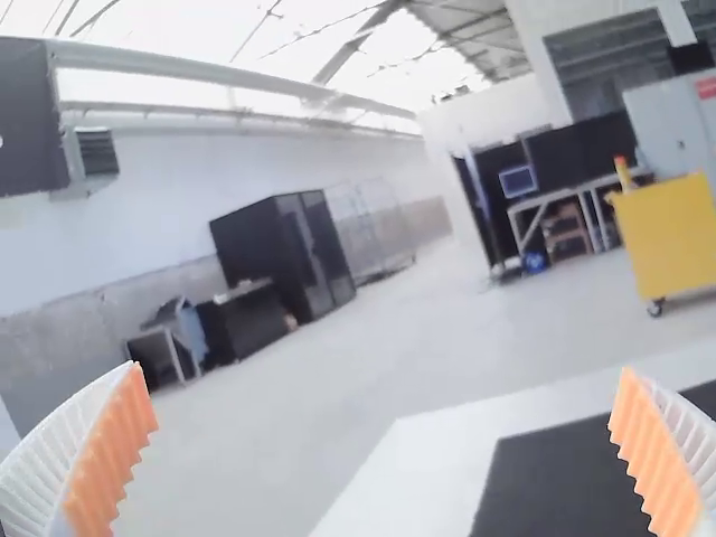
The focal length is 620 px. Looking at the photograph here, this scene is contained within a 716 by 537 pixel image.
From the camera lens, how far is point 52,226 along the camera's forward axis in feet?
12.011

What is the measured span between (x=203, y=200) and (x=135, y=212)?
888mm

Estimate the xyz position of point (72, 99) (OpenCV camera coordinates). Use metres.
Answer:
(-2.279, -1.312, 3.754)

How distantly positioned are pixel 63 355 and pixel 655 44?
20.039 ft

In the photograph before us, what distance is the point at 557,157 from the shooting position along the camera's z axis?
6.038 m

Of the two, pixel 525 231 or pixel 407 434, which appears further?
pixel 525 231

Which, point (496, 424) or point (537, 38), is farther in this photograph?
point (537, 38)

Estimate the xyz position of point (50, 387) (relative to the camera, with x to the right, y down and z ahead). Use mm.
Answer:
(-2199, 709, 3433)

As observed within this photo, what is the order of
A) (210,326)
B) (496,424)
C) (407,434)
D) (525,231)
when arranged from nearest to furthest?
(496,424) < (407,434) < (210,326) < (525,231)

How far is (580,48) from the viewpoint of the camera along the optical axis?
5855mm

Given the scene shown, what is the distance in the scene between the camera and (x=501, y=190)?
6639 millimetres

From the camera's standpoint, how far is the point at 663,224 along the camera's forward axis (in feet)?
11.276

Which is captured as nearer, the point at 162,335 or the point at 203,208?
the point at 162,335

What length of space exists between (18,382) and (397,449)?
318.8 cm

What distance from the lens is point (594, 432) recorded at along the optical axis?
82.3 cm

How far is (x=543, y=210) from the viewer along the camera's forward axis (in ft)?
20.623

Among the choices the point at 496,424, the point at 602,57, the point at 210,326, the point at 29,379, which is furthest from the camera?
the point at 602,57

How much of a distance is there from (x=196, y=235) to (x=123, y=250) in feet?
3.028

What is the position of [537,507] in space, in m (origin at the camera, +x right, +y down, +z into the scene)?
(0.182, 0.273, 0.677)

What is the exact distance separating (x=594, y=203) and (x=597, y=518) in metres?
5.765

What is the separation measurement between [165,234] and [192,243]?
368mm

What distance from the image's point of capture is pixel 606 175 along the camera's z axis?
229.99 inches

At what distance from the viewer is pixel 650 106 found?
5.311 meters
